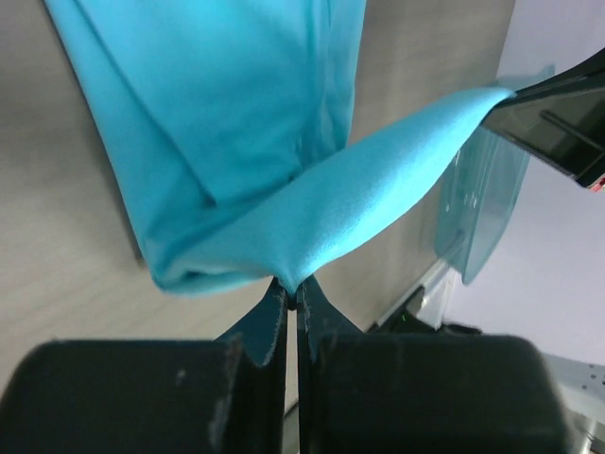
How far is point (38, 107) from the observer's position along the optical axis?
0.552 feet

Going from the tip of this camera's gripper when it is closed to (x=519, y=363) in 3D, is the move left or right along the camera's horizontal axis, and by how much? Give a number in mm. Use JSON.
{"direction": "right", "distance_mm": 23}

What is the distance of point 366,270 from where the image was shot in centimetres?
50.5

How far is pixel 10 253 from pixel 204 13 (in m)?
0.158

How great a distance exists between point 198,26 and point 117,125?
0.228 ft

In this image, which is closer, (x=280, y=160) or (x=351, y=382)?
(x=351, y=382)

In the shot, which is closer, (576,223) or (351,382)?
(351,382)

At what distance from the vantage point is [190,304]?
282 mm

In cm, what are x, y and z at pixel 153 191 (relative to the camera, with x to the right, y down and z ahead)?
(-8.8, -2.2, 21.6)

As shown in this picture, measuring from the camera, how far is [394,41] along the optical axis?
1.188ft

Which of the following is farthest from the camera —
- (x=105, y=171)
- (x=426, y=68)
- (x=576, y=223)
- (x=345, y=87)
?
(x=576, y=223)

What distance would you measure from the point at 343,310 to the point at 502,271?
0.513 meters

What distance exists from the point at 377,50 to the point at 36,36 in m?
0.278

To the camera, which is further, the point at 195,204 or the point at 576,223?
the point at 576,223

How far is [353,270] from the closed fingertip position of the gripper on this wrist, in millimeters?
332

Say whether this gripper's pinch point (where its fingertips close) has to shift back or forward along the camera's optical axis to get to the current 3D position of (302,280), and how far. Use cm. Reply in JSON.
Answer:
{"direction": "back", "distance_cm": 2.3}

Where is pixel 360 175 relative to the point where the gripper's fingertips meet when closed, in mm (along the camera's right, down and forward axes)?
(28, -41, 12)

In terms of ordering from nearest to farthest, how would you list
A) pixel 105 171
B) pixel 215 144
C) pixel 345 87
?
1. pixel 105 171
2. pixel 215 144
3. pixel 345 87

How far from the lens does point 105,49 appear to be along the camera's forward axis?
6.82 inches

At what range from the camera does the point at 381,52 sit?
352mm

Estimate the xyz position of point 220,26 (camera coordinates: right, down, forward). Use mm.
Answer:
(-47, -115, 209)

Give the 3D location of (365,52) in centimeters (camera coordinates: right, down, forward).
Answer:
(5.6, -15.9, 33.3)

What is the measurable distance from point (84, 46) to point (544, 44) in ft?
2.255

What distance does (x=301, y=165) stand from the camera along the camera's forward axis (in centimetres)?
29.6

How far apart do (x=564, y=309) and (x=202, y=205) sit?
32.64 inches

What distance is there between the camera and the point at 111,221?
214 mm

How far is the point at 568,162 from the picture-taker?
0.249 meters
